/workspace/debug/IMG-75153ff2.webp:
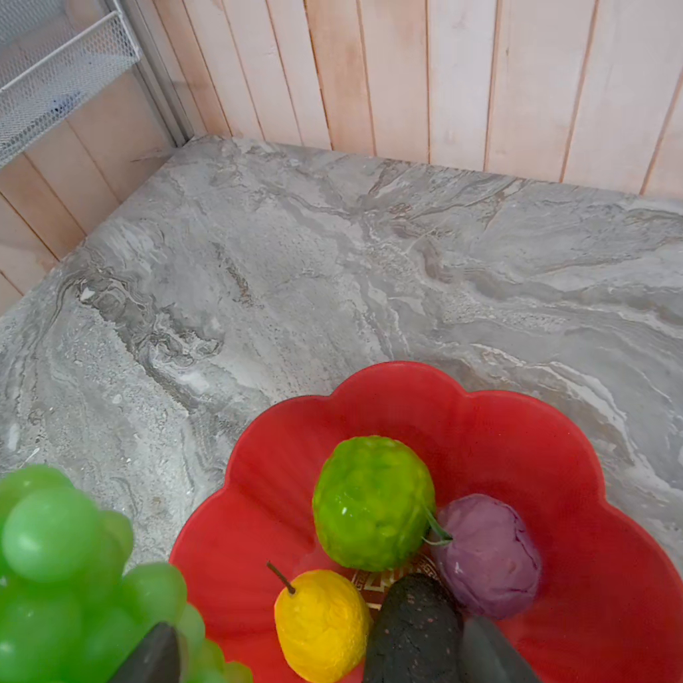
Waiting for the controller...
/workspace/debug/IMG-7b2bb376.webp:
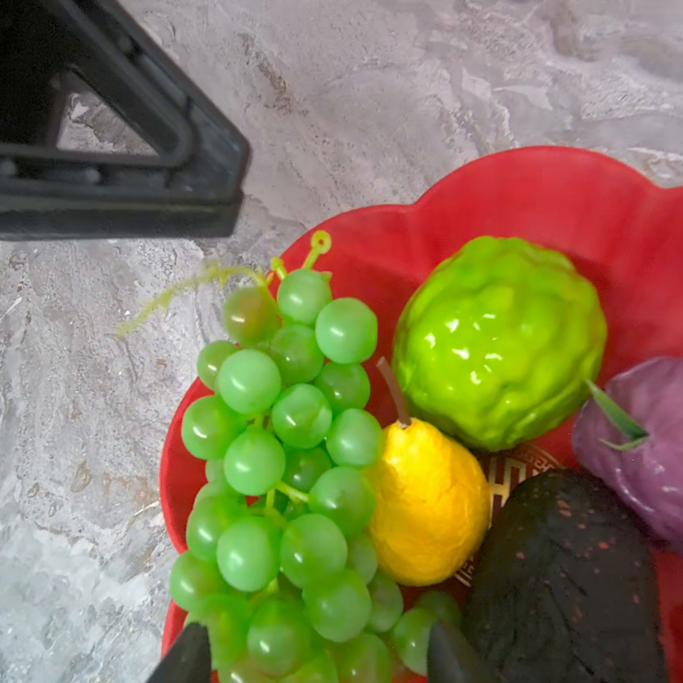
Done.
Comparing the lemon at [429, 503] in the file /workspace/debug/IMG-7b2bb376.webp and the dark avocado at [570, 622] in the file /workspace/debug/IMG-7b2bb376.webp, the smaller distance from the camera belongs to the dark avocado.
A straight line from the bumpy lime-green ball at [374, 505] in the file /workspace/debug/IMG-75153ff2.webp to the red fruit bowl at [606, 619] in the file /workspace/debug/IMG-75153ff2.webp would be 5 inches long.
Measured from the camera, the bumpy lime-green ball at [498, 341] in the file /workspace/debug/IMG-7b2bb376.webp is 5 inches away.
